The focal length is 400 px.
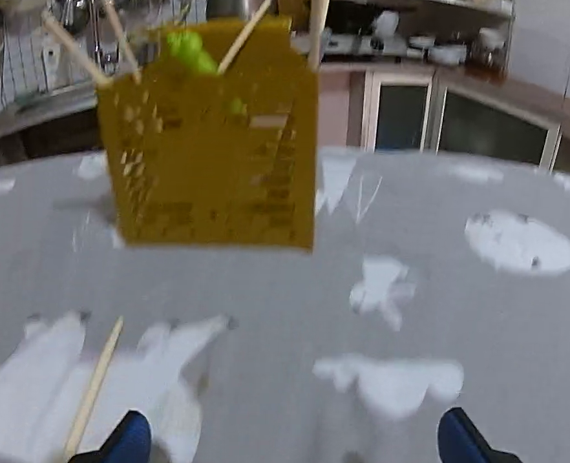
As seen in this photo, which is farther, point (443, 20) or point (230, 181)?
point (443, 20)

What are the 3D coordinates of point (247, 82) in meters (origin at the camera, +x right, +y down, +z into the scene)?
(-0.023, -0.093, 0.236)

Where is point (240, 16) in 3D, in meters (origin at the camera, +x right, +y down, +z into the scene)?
(-0.144, -0.707, 1.157)

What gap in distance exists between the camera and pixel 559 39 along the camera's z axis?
1.293 meters

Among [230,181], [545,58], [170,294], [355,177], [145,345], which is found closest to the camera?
[145,345]

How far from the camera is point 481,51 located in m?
1.569

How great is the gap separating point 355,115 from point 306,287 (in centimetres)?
121.7

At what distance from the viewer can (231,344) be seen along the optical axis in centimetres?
21.0

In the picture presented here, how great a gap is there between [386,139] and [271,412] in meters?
1.390

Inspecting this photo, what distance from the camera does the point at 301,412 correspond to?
17.3 centimetres

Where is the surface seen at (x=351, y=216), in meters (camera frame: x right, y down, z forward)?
(0.055, -0.014, 0.330)

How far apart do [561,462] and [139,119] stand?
1.051ft

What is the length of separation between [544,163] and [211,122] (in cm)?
118.2

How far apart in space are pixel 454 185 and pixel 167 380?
33.0cm

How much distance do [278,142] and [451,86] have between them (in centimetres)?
131.8

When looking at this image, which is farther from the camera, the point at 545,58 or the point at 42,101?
the point at 545,58

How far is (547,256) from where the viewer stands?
28.7 centimetres

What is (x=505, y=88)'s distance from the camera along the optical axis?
1124 mm

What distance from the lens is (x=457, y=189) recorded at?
37.5 cm

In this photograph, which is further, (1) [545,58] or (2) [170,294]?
(1) [545,58]

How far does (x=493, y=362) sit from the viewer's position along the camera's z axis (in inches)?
7.65

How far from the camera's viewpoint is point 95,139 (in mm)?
1025

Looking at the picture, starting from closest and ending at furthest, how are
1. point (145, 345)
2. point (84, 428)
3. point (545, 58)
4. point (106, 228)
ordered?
1. point (84, 428)
2. point (145, 345)
3. point (106, 228)
4. point (545, 58)
